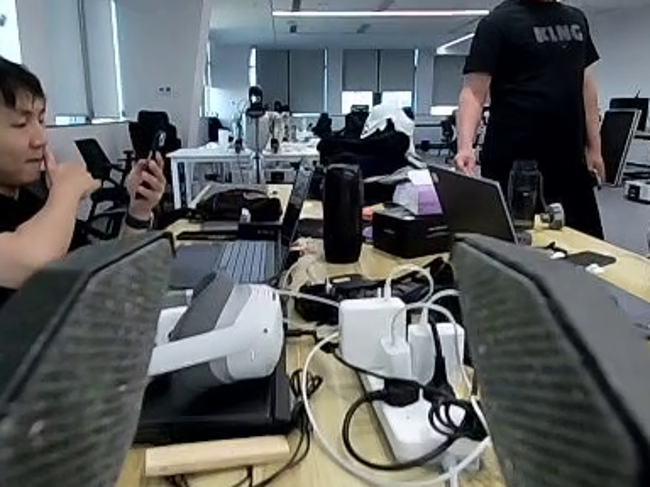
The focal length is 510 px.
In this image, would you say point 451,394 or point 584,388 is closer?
point 584,388

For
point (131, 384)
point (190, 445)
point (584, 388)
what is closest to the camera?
point (584, 388)

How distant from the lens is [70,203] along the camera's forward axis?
0.964 m

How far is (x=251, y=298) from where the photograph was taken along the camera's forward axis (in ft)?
1.918

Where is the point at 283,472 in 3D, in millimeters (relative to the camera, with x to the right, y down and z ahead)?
(-38, 210, 473)

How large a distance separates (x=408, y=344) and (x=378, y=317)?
4.5 cm

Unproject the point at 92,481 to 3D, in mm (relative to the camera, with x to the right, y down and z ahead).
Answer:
(-34, 35, 75)

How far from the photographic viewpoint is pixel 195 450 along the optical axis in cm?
47.3

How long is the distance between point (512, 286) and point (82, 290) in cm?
6.1

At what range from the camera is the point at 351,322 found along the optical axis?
1.942 feet

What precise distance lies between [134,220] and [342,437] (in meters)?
0.764

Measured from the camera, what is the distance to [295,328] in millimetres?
757

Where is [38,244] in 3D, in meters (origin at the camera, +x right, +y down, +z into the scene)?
(-0.498, 0.001, 0.880)

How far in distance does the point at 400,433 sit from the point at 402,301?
16.4cm

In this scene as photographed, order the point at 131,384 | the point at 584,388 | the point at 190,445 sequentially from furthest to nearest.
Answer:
the point at 190,445, the point at 131,384, the point at 584,388

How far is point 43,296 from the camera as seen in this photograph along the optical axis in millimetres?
70

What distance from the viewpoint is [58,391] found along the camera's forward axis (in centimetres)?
6.5

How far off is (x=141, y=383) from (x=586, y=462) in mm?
69

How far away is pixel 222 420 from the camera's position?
1.676 ft

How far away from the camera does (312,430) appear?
0.531 metres

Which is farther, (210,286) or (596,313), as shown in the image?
(210,286)

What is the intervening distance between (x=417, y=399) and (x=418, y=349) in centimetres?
5.4

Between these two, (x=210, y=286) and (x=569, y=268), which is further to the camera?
(x=210, y=286)
